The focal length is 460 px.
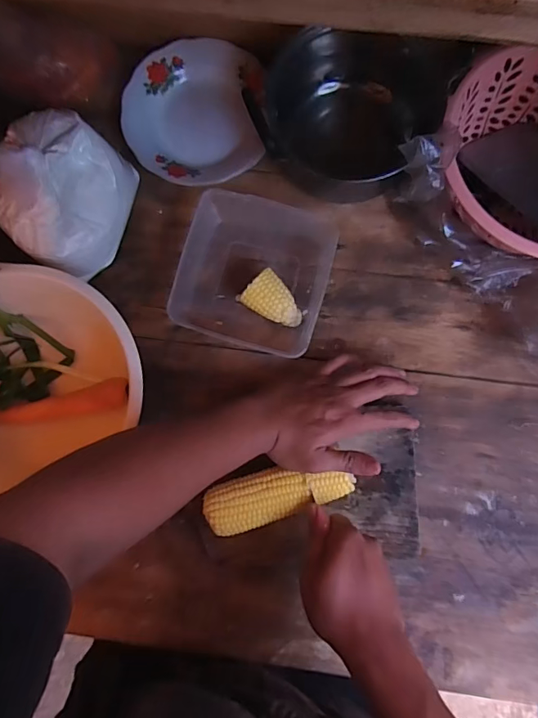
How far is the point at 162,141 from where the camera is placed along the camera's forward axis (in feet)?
1.765

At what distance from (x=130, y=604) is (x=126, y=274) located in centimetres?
36.7

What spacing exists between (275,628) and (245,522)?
0.135 m

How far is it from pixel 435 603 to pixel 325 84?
1.933 feet

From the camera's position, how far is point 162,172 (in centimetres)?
52.5

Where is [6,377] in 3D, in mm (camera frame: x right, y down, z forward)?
(-300, 21, 524)

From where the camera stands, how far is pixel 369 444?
504mm

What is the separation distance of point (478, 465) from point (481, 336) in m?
0.146

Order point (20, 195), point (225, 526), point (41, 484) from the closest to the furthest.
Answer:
point (41, 484)
point (20, 195)
point (225, 526)

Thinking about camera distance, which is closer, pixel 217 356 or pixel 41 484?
pixel 41 484

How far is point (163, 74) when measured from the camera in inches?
21.35

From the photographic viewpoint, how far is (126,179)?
0.518 m

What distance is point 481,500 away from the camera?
1.672 ft

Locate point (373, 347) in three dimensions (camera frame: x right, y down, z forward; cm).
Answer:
(12.0, -1.4, 53.1)

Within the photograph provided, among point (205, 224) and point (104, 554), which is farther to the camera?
point (205, 224)

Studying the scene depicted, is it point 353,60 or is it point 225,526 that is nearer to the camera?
point 225,526

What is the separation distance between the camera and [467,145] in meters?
0.543

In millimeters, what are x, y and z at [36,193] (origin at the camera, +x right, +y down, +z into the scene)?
(-205, -146, 406)

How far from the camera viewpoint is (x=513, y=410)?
20.40 inches

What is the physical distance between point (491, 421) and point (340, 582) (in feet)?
0.850

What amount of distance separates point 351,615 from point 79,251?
0.430 m

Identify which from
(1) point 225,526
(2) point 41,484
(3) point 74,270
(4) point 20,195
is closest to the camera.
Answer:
(2) point 41,484

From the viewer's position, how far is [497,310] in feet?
1.717
